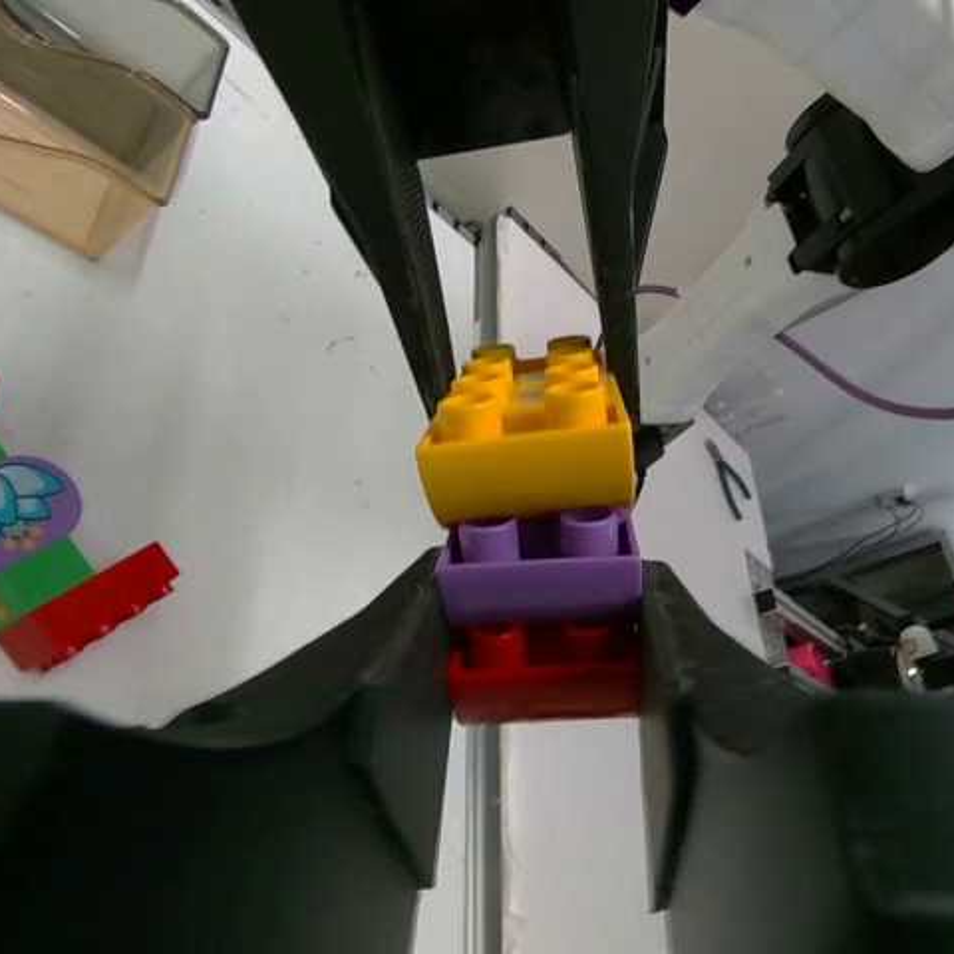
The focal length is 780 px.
Judging by the image, how wide do you think the purple brick near x=567, y=565 is? Reply in plain English.

Around 1.6 centimetres, I'd say.

how far away is the purple brick near x=567, y=565 from the camera in this shot
Reply in plain English.

12.2 centimetres, roughly.

Tell me the actual length of the purple brick near x=567, y=565. Reply in plain English.

It's about 3.2 centimetres long.

Estimate the camera's range to the green brick near x=56, y=567. Reply in plain English.

I'd say 31.2 centimetres.

